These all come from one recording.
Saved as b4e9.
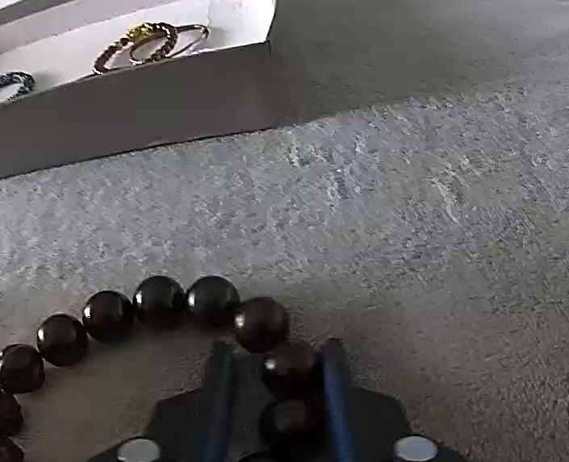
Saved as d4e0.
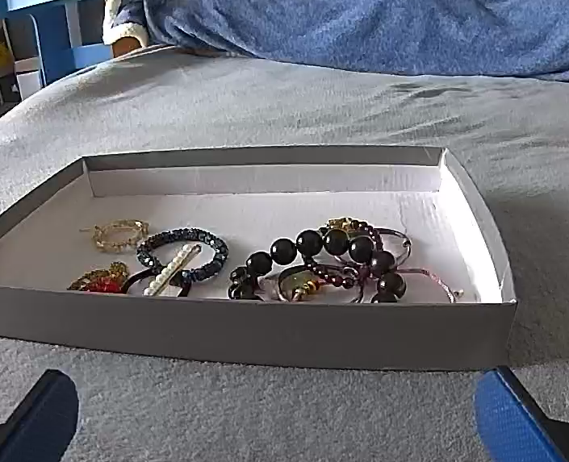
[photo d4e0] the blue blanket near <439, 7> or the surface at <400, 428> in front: the surface at <400, 428>
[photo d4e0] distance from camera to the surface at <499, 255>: 8.7 inches
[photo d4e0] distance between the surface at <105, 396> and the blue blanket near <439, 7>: 38.1 inches
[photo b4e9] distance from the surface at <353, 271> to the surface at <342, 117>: 3.1 inches
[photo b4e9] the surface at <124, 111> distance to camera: 7.0 inches
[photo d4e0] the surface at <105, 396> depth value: 7.7 inches
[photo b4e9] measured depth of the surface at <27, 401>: 4.5 inches
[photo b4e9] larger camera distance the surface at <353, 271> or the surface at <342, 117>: the surface at <342, 117>
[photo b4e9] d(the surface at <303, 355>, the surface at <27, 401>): 3.0 inches
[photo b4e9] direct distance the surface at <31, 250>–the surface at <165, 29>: 6.5 inches
